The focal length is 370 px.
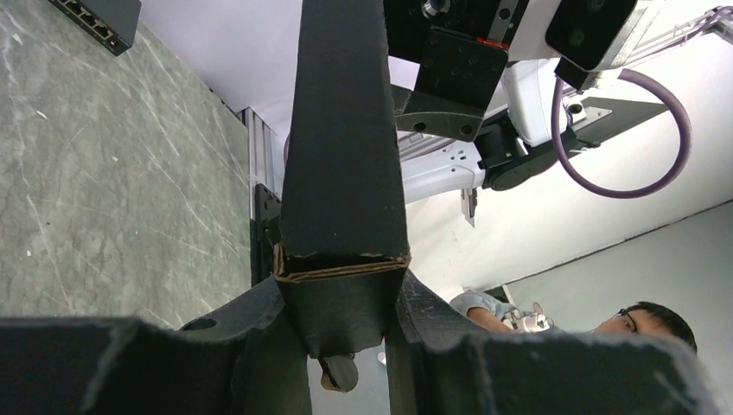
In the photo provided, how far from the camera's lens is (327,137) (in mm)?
86

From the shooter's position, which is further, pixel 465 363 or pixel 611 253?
pixel 611 253

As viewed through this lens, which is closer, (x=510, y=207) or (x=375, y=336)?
(x=375, y=336)

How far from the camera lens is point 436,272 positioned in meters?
2.182

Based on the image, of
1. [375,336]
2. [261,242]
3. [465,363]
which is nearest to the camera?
[465,363]

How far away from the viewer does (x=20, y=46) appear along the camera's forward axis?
0.326 meters

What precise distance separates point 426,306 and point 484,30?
0.198 meters

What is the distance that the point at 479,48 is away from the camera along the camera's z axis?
22.2 centimetres

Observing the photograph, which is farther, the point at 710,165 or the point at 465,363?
the point at 710,165

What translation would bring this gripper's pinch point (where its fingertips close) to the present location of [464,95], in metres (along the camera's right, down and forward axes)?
(0.071, -0.092, 0.094)

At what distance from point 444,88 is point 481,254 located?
2.005 m

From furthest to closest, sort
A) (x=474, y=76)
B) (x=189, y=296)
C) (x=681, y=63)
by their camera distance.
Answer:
(x=681, y=63) > (x=189, y=296) > (x=474, y=76)

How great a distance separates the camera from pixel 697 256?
2440 mm

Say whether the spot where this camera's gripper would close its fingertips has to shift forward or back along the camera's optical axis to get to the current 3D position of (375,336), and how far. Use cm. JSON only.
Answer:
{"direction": "back", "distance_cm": 3.6}

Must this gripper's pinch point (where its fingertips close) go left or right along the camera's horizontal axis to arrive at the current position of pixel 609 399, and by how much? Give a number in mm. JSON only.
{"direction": "right", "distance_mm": 26}

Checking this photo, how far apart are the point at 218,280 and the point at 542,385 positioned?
1.501 feet

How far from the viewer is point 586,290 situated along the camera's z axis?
2573 mm

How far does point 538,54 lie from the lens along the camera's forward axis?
229 mm

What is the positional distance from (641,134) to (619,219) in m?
0.950

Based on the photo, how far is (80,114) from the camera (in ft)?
1.162

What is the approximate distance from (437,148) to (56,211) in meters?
0.458

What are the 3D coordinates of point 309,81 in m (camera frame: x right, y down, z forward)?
(-0.014, -0.033, 0.096)

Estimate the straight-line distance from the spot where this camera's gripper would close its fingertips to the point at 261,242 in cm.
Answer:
43.0

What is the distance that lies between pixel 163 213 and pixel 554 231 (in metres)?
2.165

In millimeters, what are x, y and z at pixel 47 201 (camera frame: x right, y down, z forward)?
(-251, -7, 292)

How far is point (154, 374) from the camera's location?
0.037 metres

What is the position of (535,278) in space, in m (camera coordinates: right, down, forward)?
(1.237, 0.502, 2.705)
